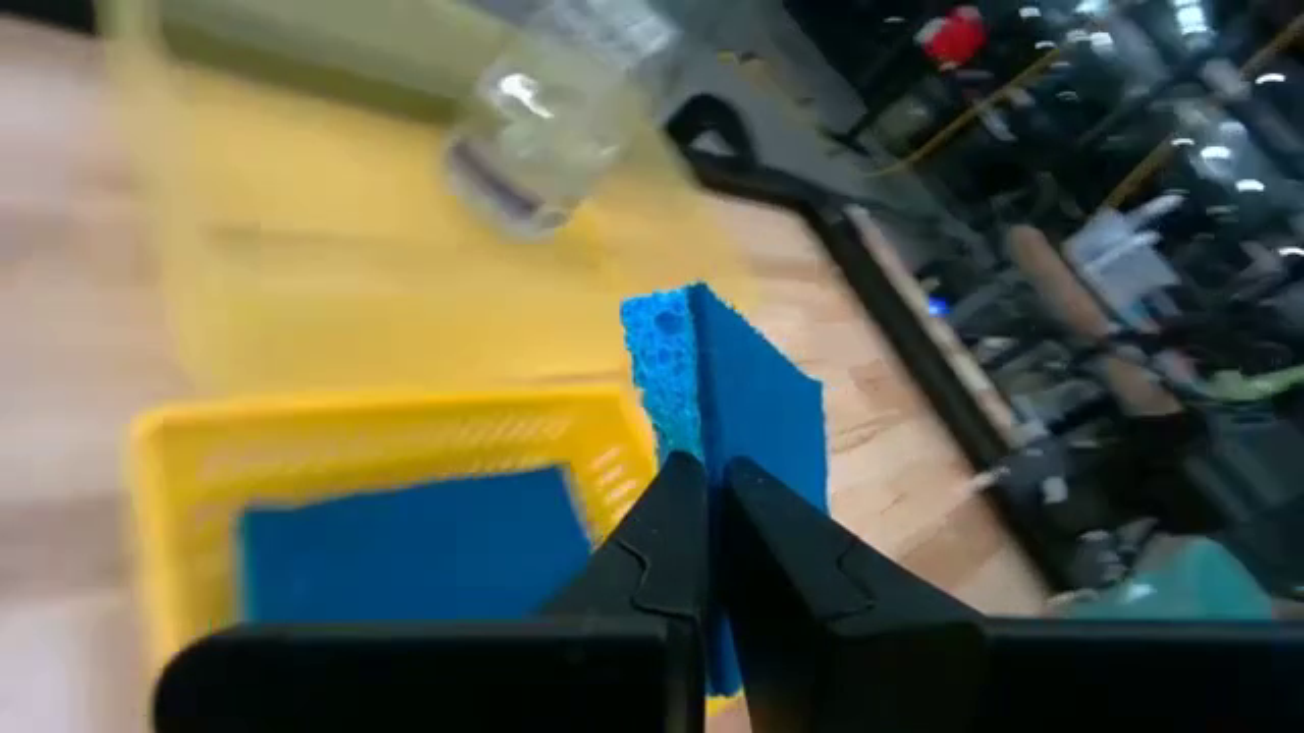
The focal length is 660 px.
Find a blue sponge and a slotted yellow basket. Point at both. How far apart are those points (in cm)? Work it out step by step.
Blue sponge: pixel (459, 548), depth ≈ 17.7 cm
Slotted yellow basket: pixel (288, 450), depth ≈ 17.3 cm
Difference across the image ≈ 5.2 cm
Depth difference = 17.7 - 17.3 = 0.4 cm
Straight-line distance = √(difference across the image² + depth difference²) = √(5.2² + 0.4²) = 5.2 cm
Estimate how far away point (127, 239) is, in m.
0.23
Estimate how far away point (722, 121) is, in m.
0.58
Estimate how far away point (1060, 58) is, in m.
3.72
